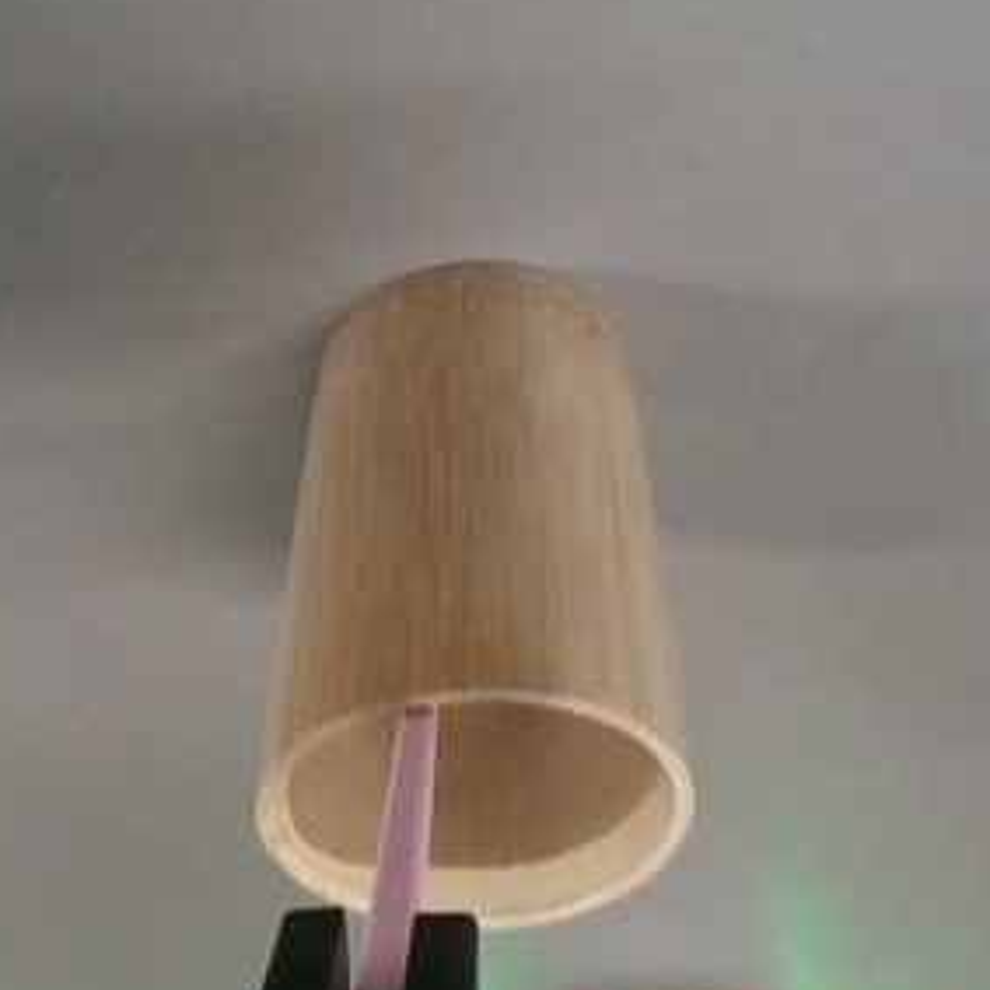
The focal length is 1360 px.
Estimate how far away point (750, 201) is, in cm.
30.5
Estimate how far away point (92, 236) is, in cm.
31.2
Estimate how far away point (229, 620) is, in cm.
40.3
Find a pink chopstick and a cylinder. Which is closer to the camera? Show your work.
Pink chopstick: at (400, 855), depth ≈ 18.7 cm
Cylinder: at (474, 561), depth ≈ 26.3 cm
Comparison: 18.7 < 26.3
Answer: pink chopstick
